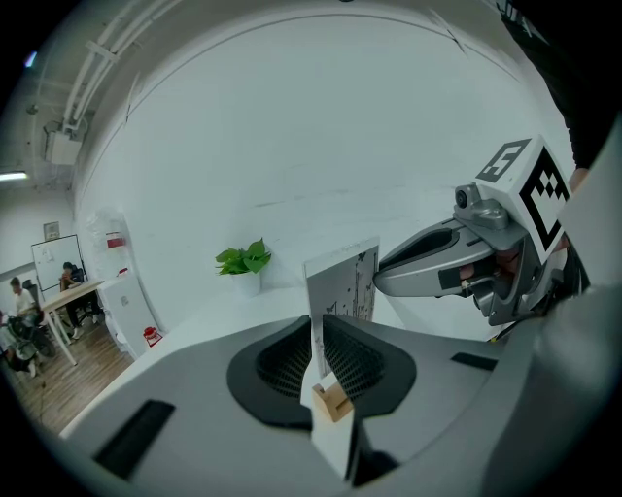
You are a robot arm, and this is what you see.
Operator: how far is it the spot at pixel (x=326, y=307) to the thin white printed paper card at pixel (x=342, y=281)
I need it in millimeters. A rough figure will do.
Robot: 26
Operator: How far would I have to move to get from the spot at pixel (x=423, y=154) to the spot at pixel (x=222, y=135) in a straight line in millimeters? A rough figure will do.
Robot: 762
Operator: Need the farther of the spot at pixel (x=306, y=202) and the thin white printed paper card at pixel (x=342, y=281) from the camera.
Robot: spot at pixel (x=306, y=202)
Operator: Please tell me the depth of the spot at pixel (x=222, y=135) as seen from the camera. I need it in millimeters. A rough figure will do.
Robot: 441
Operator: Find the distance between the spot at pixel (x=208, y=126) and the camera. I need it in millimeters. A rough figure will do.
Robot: 434
